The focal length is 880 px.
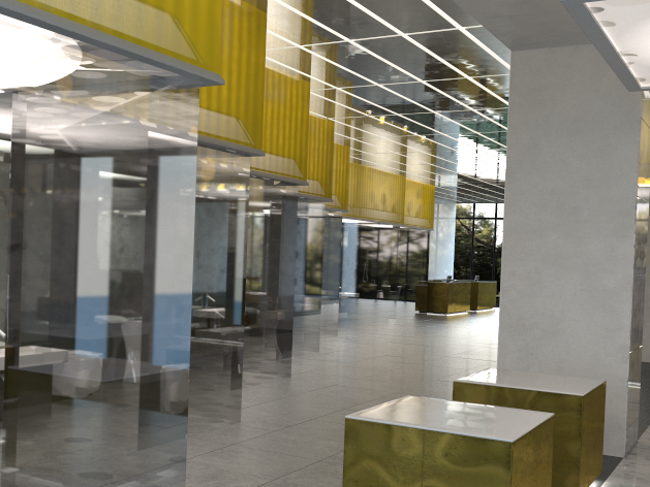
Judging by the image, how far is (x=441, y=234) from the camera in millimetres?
51309

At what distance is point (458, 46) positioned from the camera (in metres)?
15.0

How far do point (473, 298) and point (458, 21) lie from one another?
1367 inches

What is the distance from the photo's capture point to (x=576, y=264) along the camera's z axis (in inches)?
494

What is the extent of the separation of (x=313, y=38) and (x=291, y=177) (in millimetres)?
3575

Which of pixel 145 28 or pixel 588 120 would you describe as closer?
pixel 145 28

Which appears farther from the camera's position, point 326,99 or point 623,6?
point 326,99

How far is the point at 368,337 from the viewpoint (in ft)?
91.9

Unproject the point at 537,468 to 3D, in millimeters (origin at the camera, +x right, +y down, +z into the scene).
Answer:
(1673, 1838, 7587)

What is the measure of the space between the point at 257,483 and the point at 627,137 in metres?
6.68

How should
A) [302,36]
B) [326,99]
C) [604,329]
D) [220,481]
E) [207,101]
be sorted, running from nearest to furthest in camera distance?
1. [220,481]
2. [207,101]
3. [604,329]
4. [302,36]
5. [326,99]

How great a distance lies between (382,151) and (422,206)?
38.9 ft

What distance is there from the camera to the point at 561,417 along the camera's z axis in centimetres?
955

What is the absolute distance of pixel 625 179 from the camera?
487 inches

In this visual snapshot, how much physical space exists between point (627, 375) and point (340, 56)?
6927 millimetres

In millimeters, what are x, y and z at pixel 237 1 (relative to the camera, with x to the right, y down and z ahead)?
(-1192, -3275, 12045)

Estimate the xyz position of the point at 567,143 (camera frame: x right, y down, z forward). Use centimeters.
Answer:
(313, -131, 1265)

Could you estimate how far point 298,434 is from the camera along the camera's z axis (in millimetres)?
12091

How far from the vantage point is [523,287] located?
12.8 metres

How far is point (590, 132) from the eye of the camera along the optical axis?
12551 millimetres

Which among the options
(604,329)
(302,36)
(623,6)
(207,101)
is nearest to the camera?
(623,6)

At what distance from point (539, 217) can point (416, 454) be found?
6441 millimetres

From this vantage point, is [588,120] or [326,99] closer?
[588,120]
